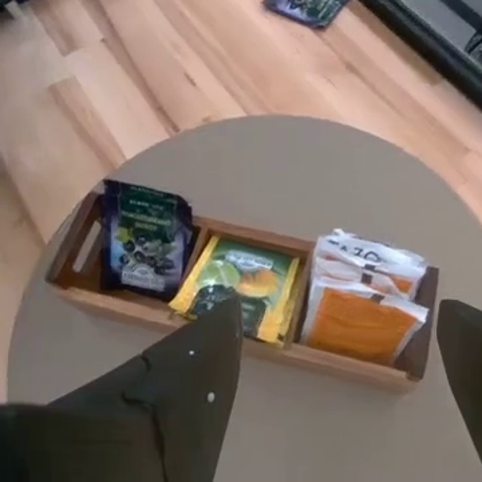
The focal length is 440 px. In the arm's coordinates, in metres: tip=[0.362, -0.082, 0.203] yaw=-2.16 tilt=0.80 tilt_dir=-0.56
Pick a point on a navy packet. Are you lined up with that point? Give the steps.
Navy packet: at (145, 240)
Where the gripper would land if lowered straight down: (328, 401)
Error right in the picture ≈ -0.127 m
Error up in the picture ≈ 0.102 m
Picture right, in the arm's axes = (cos(yaw), sin(yaw)) = (cos(-2.16), sin(-2.16)) = (-0.556, -0.831)
Picture up, in the arm's axes = (-sin(yaw), cos(yaw)) = (0.831, -0.556)
Move = error right · picture right + error up · picture up = -0.127 · (-0.556, -0.831) + 0.102 · (0.831, -0.556) = (0.155, 0.049) m
Goal = tip + move = (0.362, -0.082) + (0.155, 0.049) = (0.517, -0.033) m
Length of the move = √(0.155² + 0.049²) = 0.163 m
Lined up (within 0.02 m)? 0.163 ≥ 0.02, so no
